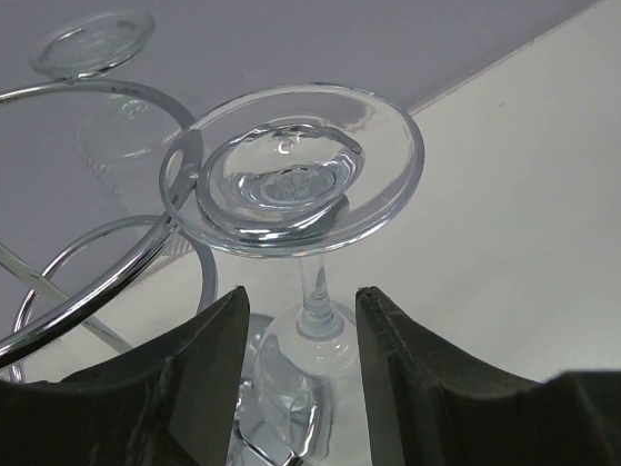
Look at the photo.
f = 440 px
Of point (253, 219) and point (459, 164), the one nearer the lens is point (253, 219).
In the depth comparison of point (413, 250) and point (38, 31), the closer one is point (38, 31).
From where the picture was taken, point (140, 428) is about 6.4 centimetres away.
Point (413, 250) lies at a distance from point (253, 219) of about 28.3 centimetres.
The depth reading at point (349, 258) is 38.2 centimetres.
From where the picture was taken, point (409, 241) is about 38.0 centimetres away.
